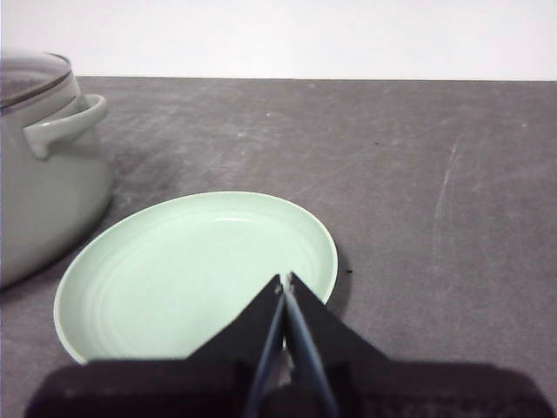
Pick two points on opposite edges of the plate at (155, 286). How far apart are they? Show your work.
True size ≈ 19.9 cm
Edges: (56, 325), (319, 222)
Size in pixels = sqrt((319 - 56)^2 + (325 - 222)^2) = 282 px
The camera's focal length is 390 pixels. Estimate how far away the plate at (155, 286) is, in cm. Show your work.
Distance = focal length * true size / size in pixels = 390 * 19.9 / 282 = 27.5 cm
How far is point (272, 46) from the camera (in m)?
0.762
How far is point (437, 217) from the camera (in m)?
0.363
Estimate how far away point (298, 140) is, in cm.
53.1
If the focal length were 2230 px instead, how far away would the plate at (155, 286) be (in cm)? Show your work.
Distance = focal length * true size / size in pixels = 2230 * 19.9 / 282 = 157.4 cm
